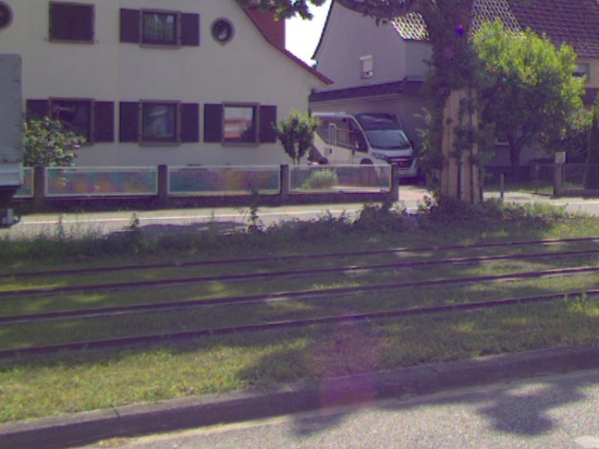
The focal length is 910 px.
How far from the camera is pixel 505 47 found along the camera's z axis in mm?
34443

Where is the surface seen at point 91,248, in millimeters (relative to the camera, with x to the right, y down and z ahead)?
(-2760, 271, 12974)

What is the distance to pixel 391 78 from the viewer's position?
37112 mm

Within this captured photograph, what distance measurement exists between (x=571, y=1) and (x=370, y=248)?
3439 centimetres

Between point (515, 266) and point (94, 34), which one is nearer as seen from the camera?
point (515, 266)

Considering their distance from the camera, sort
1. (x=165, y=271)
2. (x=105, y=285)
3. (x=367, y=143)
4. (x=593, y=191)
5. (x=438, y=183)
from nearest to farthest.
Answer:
1. (x=105, y=285)
2. (x=165, y=271)
3. (x=438, y=183)
4. (x=593, y=191)
5. (x=367, y=143)

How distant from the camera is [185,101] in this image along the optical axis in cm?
2937

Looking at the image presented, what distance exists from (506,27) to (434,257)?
2445 centimetres

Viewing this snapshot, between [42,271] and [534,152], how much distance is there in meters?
30.5

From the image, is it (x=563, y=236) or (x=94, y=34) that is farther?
(x=94, y=34)

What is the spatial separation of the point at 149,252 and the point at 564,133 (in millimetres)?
26051

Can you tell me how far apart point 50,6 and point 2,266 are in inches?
702

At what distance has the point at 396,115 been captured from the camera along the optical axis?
36975mm

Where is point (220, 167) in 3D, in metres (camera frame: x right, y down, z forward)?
(-2.34, -1.72, 28.49)

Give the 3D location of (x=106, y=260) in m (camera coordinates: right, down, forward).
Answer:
(-2.34, 0.41, 11.92)

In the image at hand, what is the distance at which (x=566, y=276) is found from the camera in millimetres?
10187

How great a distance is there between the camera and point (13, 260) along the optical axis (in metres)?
12.1

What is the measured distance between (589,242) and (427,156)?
5067 millimetres

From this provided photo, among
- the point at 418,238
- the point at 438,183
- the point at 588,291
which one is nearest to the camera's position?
the point at 588,291

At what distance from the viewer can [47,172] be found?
24.0 metres

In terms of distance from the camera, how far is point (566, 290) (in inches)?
352

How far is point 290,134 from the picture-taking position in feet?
95.4

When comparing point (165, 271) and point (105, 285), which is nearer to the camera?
point (105, 285)
